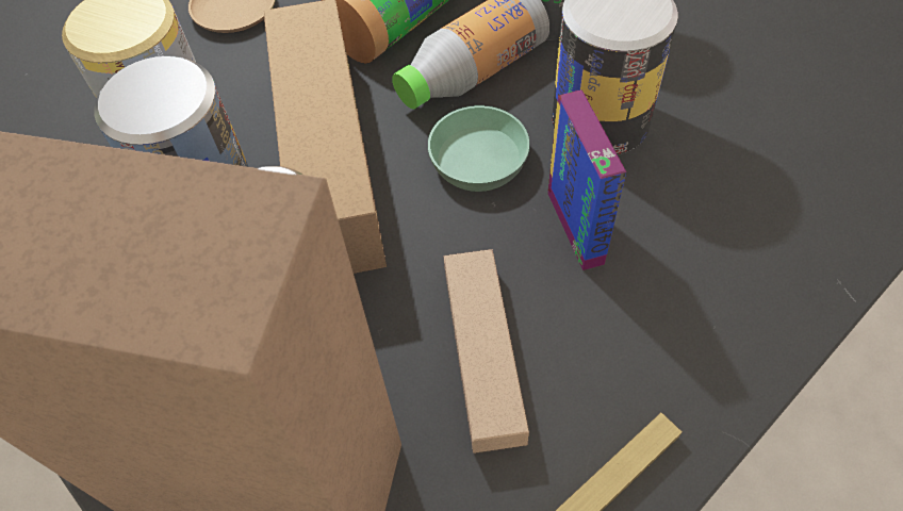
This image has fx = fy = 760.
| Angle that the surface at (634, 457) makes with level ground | 0° |
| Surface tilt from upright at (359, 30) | 0° |
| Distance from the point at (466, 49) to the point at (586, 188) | 6.8 inches |
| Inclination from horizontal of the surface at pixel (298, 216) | 0° |
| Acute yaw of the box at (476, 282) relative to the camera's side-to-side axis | 82° |
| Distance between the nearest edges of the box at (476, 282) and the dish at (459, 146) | 2.3 inches |
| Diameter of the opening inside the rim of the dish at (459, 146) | 2.8 inches |
